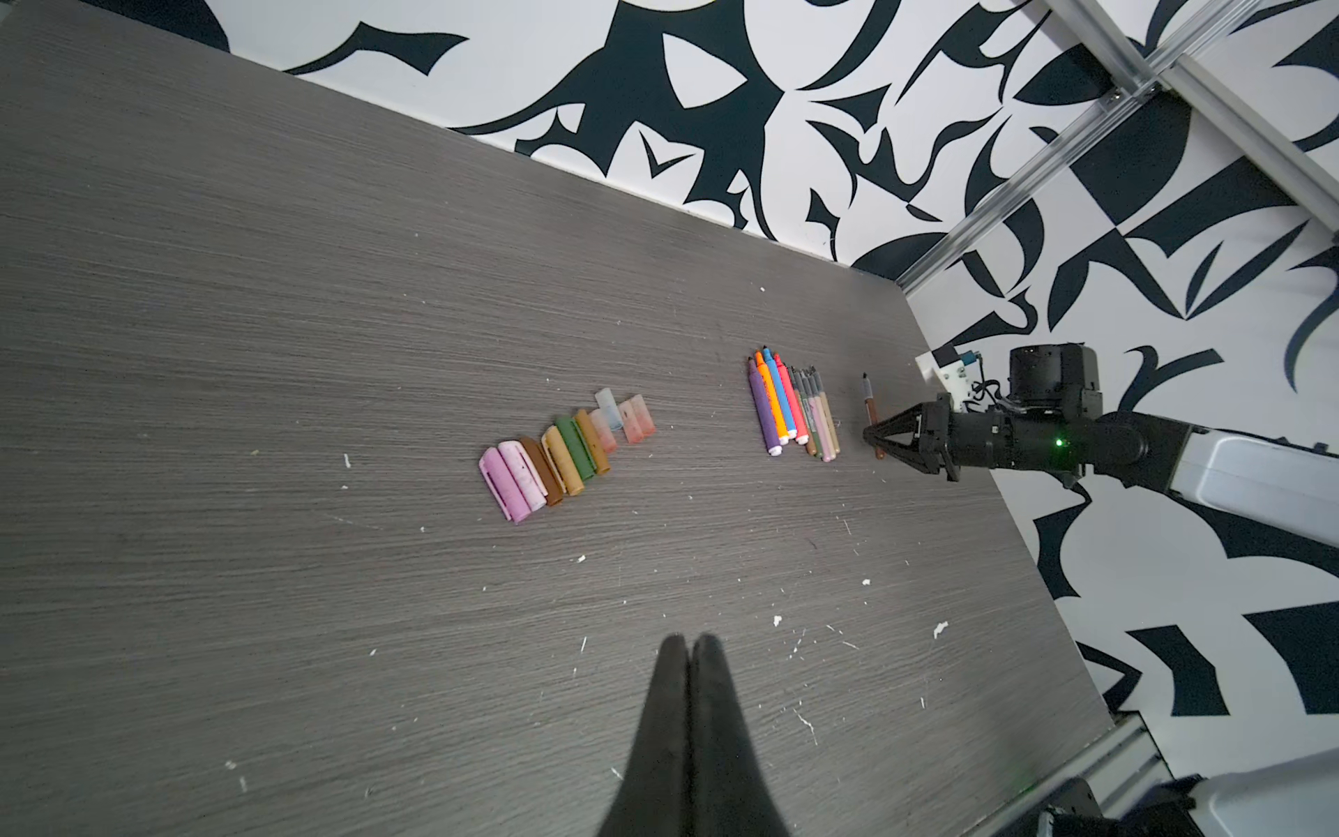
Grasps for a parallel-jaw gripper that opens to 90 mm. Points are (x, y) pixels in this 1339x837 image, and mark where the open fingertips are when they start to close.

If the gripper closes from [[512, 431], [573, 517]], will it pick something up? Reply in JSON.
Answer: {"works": true}

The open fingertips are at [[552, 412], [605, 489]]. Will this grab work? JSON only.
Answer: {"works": true}

